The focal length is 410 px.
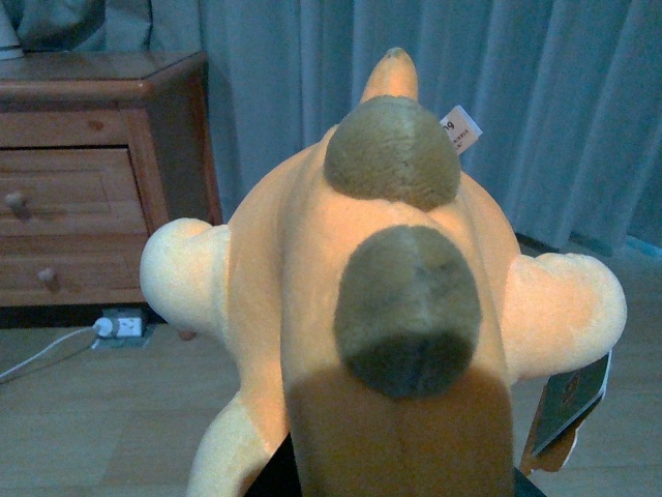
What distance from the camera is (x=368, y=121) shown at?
0.222 feet

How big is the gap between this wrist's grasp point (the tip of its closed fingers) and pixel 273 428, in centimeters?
3.4

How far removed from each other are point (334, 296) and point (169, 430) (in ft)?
2.402

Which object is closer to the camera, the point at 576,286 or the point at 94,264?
the point at 576,286

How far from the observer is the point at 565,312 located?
12.7 cm

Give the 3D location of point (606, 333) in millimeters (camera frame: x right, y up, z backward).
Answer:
(87, -26, -129)

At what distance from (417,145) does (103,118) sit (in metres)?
0.669

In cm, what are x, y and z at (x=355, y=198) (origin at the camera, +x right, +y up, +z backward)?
(0.4, 0.9, -6.8)

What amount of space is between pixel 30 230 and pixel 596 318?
83.0cm

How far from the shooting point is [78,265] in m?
0.749

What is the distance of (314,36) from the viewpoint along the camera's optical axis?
2.707 feet

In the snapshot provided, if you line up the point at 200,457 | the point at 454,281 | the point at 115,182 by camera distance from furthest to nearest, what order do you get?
the point at 115,182 → the point at 200,457 → the point at 454,281

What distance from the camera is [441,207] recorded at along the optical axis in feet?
0.230

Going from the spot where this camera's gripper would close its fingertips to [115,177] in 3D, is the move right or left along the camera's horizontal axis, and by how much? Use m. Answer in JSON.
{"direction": "left", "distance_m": 0.353}

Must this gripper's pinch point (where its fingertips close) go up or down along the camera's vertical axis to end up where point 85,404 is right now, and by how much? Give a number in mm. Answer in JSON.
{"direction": "down", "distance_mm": 244}

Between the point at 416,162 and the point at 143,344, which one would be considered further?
the point at 143,344

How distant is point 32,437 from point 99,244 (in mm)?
331

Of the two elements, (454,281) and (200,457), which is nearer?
(454,281)

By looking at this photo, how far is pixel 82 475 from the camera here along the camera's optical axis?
2.049ft

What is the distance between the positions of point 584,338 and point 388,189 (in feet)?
0.328

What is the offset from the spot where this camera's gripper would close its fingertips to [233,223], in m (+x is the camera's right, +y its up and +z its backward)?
(-0.040, 0.032, -0.036)

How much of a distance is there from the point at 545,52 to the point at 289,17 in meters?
0.533

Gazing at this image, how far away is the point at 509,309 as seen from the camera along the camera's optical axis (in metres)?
0.124

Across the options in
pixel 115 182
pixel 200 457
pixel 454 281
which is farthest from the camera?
pixel 115 182

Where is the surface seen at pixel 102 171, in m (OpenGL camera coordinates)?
(-0.362, 0.129, -0.648)

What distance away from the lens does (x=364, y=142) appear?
0.218 ft

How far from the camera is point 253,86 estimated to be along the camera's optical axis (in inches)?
36.62
